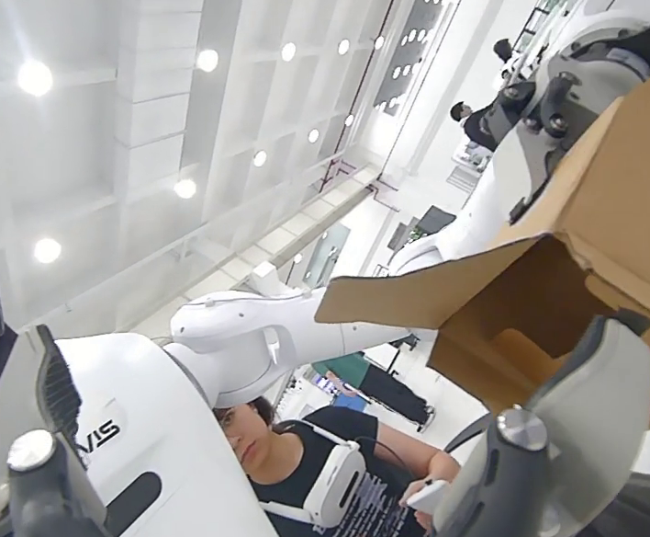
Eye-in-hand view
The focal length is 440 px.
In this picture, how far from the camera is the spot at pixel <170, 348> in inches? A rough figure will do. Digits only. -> 19
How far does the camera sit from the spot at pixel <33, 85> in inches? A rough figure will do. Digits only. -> 132
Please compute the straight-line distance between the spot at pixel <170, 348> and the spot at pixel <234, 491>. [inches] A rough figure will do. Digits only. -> 7
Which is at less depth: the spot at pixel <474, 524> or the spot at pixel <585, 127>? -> spot at pixel <474, 524>
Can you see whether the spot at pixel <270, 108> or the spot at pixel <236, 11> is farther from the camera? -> spot at pixel <270, 108>
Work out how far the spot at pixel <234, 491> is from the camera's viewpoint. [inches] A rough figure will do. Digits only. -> 14
